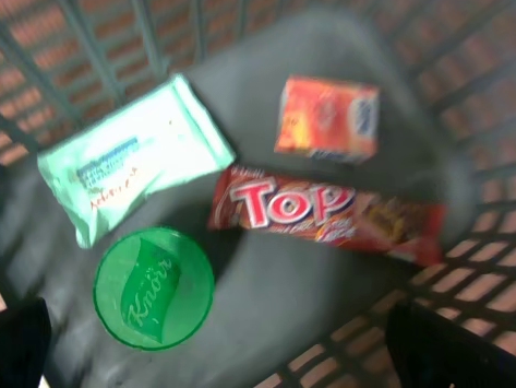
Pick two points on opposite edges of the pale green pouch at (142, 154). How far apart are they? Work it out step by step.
True size ≈ 12.6 cm
Opposite edges: (60, 203), (209, 116)
Apparent size = √((209 − 60)² + (203 − 116)²) = 173 px
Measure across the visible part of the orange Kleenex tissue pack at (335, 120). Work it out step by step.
True size ≈ 7.4 cm
Opposite edges: (281, 113), (377, 126)
Apparent size = √((377 − 281)² + (126 − 113)²) = 97 px
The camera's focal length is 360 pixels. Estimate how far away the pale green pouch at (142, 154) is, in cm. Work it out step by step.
Distance from the camera = focal length × true size ÷ apparent size = 360 × 12.6 ÷ 173 = 26.2 cm
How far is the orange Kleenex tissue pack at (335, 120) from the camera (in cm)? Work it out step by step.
Distance from the camera = focal length × true size ÷ apparent size = 360 × 7.4 ÷ 97 = 27.5 cm
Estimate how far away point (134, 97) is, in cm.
27.4
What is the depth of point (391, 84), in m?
0.300
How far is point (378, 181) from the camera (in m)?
0.287
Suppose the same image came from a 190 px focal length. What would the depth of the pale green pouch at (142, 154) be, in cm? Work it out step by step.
Distance from the camera = focal length × true size ÷ apparent size = 190 × 12.6 ÷ 173 = 13.8 cm
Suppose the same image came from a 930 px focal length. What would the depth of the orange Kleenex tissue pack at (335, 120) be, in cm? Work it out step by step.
Distance from the camera = focal length × true size ÷ apparent size = 930 × 7.4 ÷ 97 = 70.9 cm
